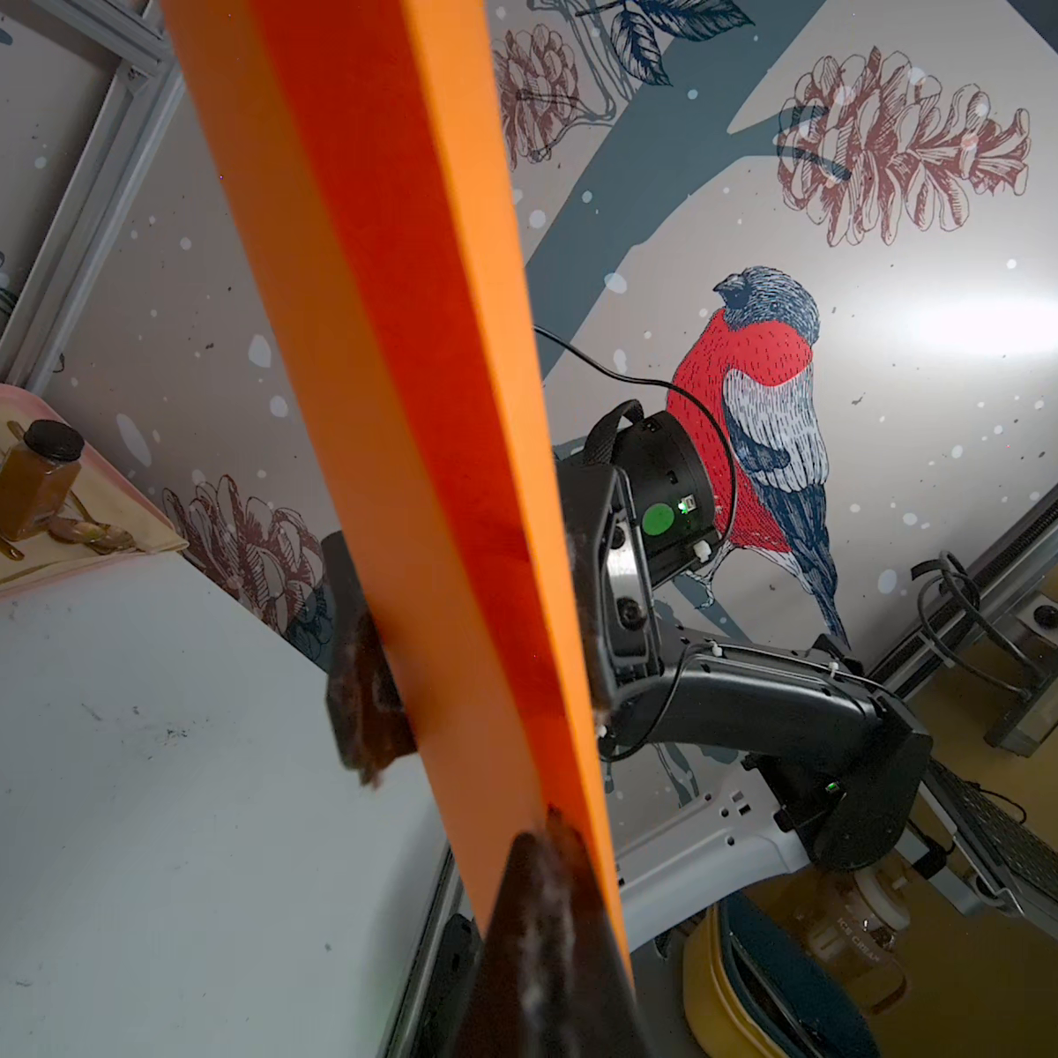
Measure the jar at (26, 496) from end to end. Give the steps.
Physical size ≈ 11.5 cm
Opposite edges: (6, 537), (63, 423)
Apparent size = √((63 − 6)² + (537 − 423)²) = 127 px
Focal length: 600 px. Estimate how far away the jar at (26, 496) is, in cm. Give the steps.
Depth = focal length × physical size / apparent size = 600 × 11.5 / 127 = 54.3 cm
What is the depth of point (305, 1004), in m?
0.446
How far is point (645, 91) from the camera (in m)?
0.596
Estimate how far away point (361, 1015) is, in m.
0.465
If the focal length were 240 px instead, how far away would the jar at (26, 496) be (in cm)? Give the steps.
Depth = focal length × physical size / apparent size = 240 × 11.5 / 127 = 21.7 cm
